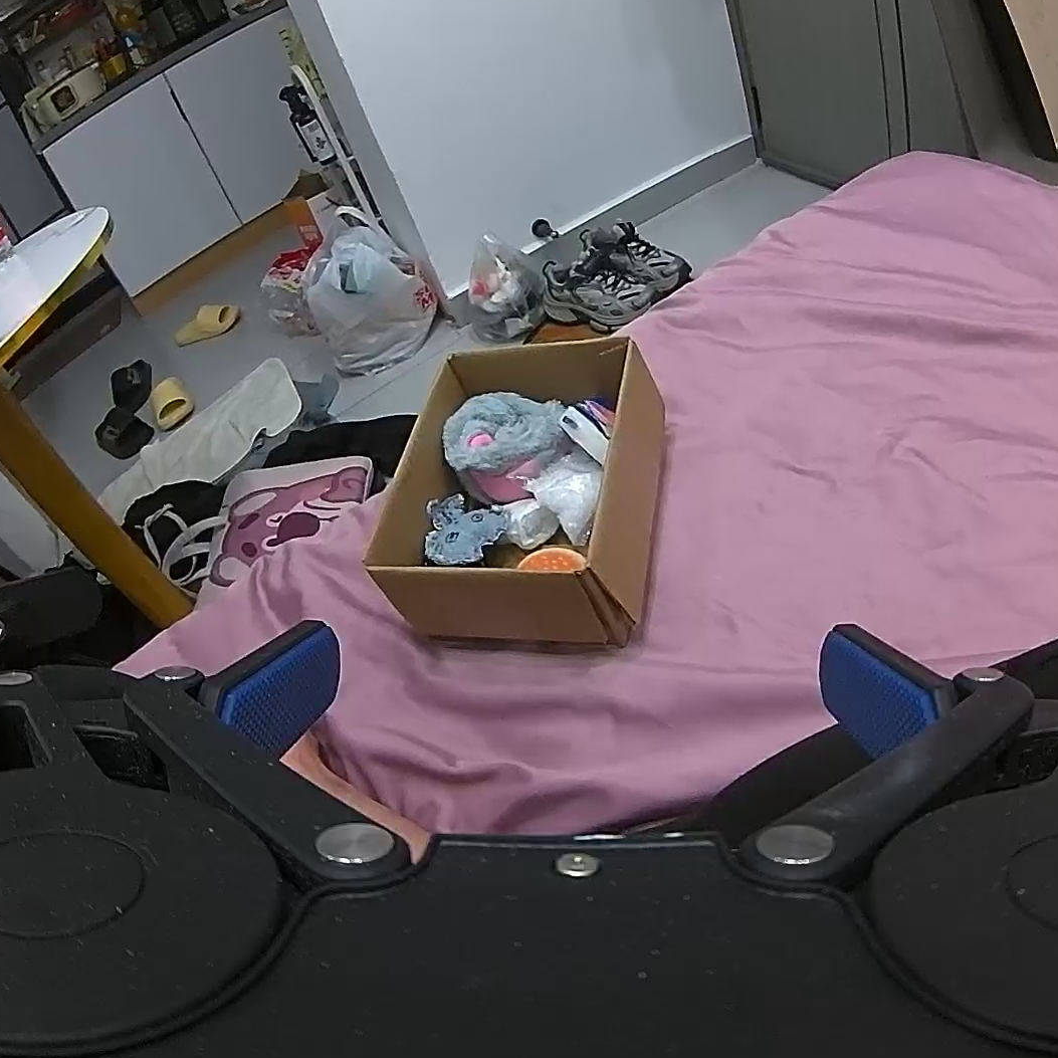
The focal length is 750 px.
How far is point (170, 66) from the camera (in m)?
1.895
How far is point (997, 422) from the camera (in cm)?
47.8
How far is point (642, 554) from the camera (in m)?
0.467
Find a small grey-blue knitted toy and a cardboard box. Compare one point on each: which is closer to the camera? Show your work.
Small grey-blue knitted toy: at (502, 435), depth: about 54.1 cm
Cardboard box: at (592, 608), depth: about 41.9 cm
Comparison: 41.9 < 54.1
Answer: cardboard box
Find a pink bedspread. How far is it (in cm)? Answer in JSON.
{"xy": [971, 417], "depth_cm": 48.8}
